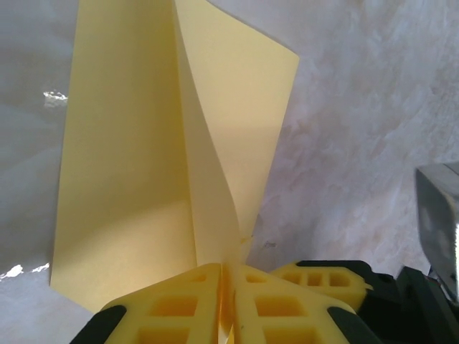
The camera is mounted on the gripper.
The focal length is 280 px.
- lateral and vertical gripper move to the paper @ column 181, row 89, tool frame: 1.8 centimeters left, 5.4 centimeters up
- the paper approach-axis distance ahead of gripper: 4.1 centimeters
